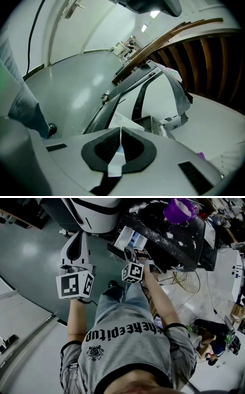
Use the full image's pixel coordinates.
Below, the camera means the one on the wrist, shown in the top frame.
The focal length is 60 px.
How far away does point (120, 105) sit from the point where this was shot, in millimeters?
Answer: The camera is 659 mm from point (120, 105).
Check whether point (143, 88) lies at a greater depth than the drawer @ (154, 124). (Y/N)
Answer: Y
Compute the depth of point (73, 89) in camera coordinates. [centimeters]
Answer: About 84.3 cm from the camera.
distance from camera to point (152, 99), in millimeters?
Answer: Looks like 446 mm.
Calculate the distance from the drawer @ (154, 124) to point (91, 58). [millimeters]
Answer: I'd say 2216 mm.
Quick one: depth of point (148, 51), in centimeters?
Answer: I'd estimate 104.0 cm.
